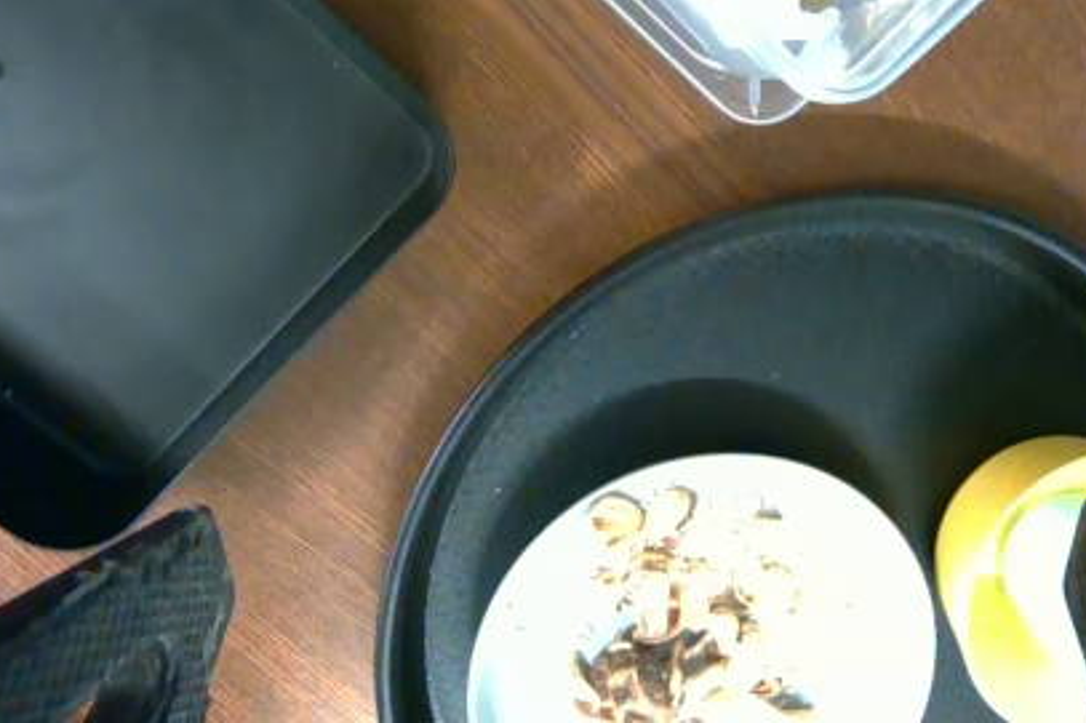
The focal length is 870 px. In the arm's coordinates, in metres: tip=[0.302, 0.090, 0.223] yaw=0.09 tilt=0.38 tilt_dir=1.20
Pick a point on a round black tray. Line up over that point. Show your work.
Round black tray: at (857, 334)
Spot straight below the gripper: (544, 261)
Offset right in the picture ~ 0.124 m
Offset up in the picture ~ -0.030 m
Picture right, in the arm's axes = (cos(yaw), sin(yaw)) = (cos(0.09), sin(0.09)) = (0.996, 0.090)
Picture up, in the arm's axes = (-sin(yaw), cos(yaw)) = (-0.090, 0.996)
Move = offset right * picture right + offset up * picture up = 0.124 * (0.996, 0.090) + (-0.030) * (-0.090, 0.996) = (0.126, -0.019) m
Target = tip + move = (0.302, 0.090) + (0.126, -0.019) = (0.428, 0.071) m
Distance to move = sqrt(0.126**2 + (-0.019)**2) = 0.127 m
Lined up before moving (within 0.02 m)? 0.127 >= 0.02, so no
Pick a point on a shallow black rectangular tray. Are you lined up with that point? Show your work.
Shallow black rectangular tray: at (129, 161)
Spot straight below the gripper: (544, 261)
Offset right in the picture ~ -0.140 m
Offset up in the picture ~ 0.037 m
Picture right, in the arm's axes = (cos(yaw), sin(yaw)) = (cos(0.09), sin(0.09)) = (0.996, 0.090)
Picture up, in the arm's axes = (-sin(yaw), cos(yaw)) = (-0.090, 0.996)
Move = offset right * picture right + offset up * picture up = -0.140 * (0.996, 0.090) + 0.037 * (-0.090, 0.996) = (-0.143, 0.024) m
Target = tip + move = (0.302, 0.090) + (-0.143, 0.024) = (0.159, 0.114) m
Distance to move = sqrt((-0.143)**2 + 0.024**2) = 0.145 m
Lined up (within 0.02 m)? 0.145 >= 0.02, so no
